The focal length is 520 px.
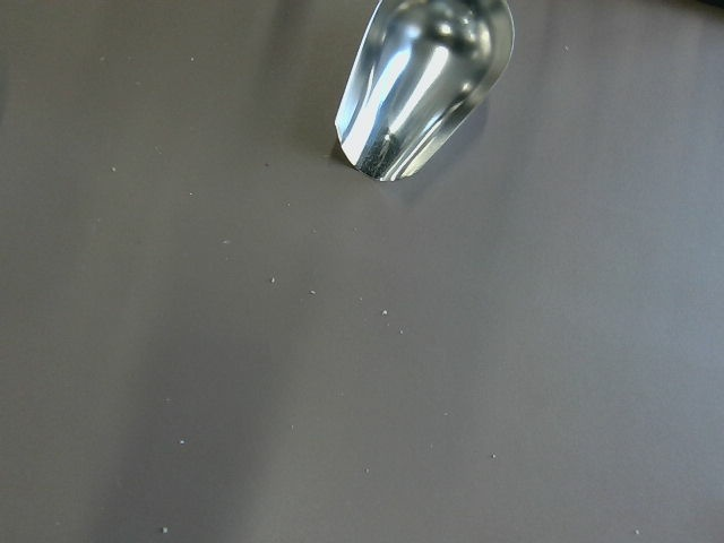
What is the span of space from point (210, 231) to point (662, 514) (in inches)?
14.35

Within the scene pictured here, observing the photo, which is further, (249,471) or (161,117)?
(161,117)

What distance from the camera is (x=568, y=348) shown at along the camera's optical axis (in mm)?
366

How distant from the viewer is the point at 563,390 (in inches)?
14.22

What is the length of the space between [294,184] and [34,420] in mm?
234

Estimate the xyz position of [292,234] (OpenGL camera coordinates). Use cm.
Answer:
(-5.0, 2.5, -36.8)

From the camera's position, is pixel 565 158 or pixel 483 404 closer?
pixel 483 404

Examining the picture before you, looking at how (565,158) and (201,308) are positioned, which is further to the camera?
(565,158)

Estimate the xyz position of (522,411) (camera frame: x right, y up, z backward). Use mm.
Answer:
(109, -97, -358)

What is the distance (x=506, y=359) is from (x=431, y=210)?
0.12 meters

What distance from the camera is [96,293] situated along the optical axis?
357mm

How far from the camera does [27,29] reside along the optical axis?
381mm

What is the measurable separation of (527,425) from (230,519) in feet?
0.68

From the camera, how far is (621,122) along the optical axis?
390 millimetres

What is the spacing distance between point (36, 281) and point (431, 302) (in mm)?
271

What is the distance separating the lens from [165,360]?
0.35m

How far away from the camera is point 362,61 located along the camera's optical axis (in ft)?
1.17

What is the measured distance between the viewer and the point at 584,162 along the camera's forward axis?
1.263ft

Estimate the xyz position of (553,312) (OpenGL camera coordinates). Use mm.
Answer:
(134, -30, -369)

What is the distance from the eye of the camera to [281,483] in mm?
344

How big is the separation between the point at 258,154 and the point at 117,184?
0.10 m
